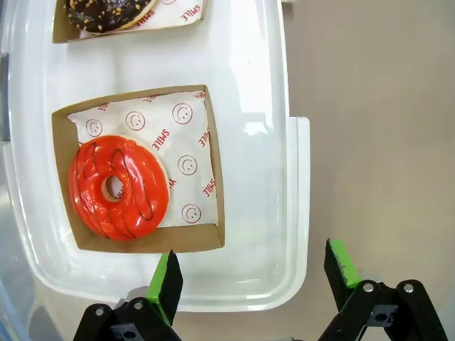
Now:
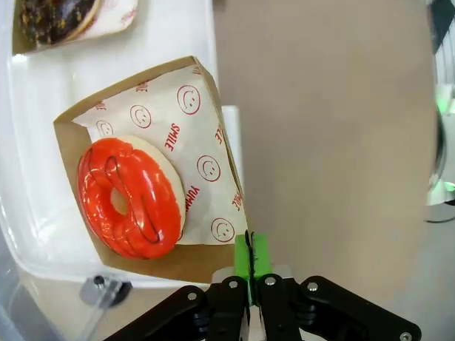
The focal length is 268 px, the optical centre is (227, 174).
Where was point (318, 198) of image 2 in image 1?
[372, 219]
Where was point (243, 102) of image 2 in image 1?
[308, 115]
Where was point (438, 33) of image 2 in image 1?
out of view
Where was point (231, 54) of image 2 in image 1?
[299, 64]
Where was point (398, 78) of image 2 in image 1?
[447, 100]
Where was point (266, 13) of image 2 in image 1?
[333, 26]
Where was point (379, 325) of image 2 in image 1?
on the gripper
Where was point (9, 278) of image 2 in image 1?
[23, 288]
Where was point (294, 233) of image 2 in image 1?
[346, 254]
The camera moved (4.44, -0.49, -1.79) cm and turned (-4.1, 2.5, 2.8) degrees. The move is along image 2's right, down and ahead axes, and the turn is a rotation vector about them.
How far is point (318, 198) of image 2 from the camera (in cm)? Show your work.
Match in image 1: (372, 219)
Lens distortion: too large to triangulate
Depth by eye ≈ 27.7 cm
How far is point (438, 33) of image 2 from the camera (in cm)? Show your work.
Match in image 1: out of view, so can't triangulate
Depth by eye ≈ 33.2 cm
